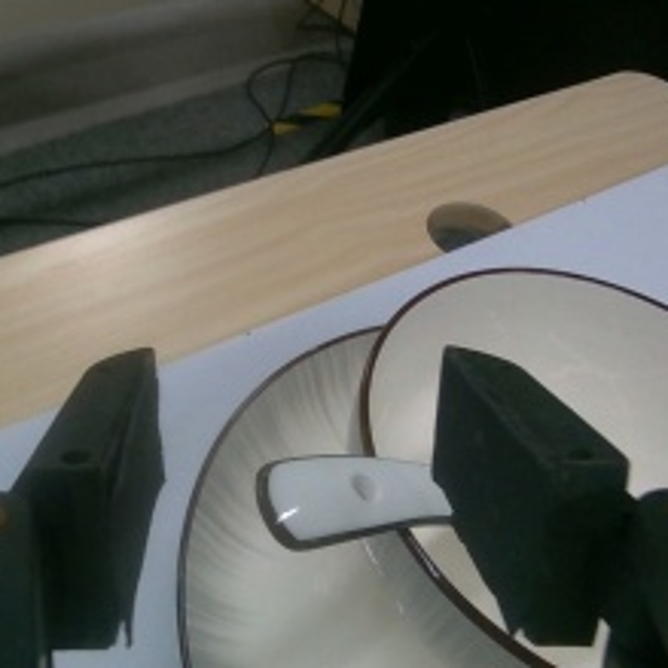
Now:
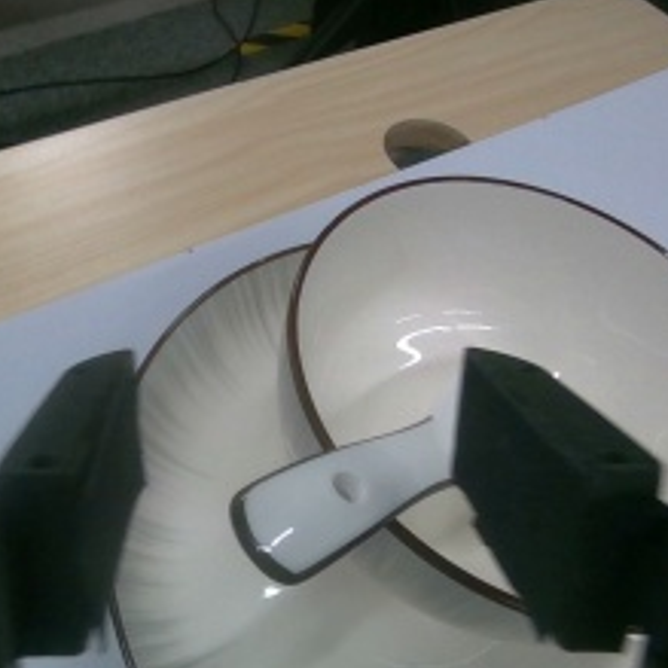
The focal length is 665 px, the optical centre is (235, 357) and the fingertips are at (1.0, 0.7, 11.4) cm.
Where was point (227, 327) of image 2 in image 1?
[290, 410]
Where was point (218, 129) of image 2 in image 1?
[267, 215]
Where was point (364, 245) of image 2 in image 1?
[428, 334]
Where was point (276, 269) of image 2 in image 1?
[335, 355]
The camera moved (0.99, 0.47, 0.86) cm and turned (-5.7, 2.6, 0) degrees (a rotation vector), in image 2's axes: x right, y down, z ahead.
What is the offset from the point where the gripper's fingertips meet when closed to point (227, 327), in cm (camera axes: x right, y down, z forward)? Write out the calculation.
In image 1: (290, 410)
Lens distortion: small
With the camera's turn undone = (290, 410) rotated by (5.7, -2.6, 0) degrees = (260, 344)
Disparity in x = 260 - 227 = 33 px
Pixels from centre = 260 - 235 = 25 px
Depth = (focal length · move right - pixels from centre · move ahead) / disparity = (665 · 0.99 - 25 · 0.86) / 33 = (658.35 - 21.5) / 33 = 636.85 / 33 = 19.3 cm
Right of the camera = (x - centre x) · depth / focal length = (227 - 235) · 19.3 / 665 = -0.2 cm
Down from the camera = (y - centre y) · depth / focal length = (327 - 357) · 19.3 / 665 = -0.9 cm
Offset = (right, down, depth) - fingertips = (-0.2, -0.9, 19.3) - (1.0, 0.7, 11.4) = (-1.2, -1.6, 7.9) cm
If I closed now, would that point be between the fingertips? no
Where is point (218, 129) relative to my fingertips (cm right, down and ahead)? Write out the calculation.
In image 1: (267, 215)
Lens distortion: small, but the shift is too small to rely on once the turn is undone
Depth ≈ 31.6 cm
Right of the camera = (x - centre x) · depth / focal length = (218 - 235) · 31.6 / 665 = -0.8 cm
Down from the camera = (y - centre y) · depth / focal length = (129 - 357) · 31.6 / 665 = -10.8 cm
Offset = (right, down, depth) - fingertips = (-0.8, -10.8, 31.6) - (1.0, 0.7, 11.4) = (-1.8, -11.5, 20.2) cm
If I closed now, would that point be between the fingertips? no
